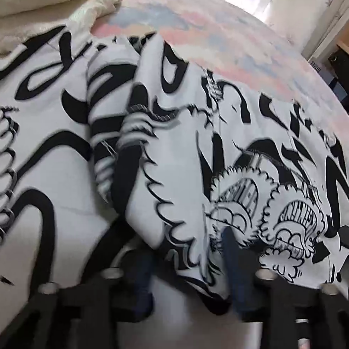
* **the pastel bed cover at pixel (222, 20) distance from viewpoint (m):** 0.530
* **distance camera to the spot at (278, 283) (m):** 0.068
* **the spot at (90, 191) distance to camera (m):** 0.133
* **the shirt at pixel (29, 122) distance from lens (m):** 0.139
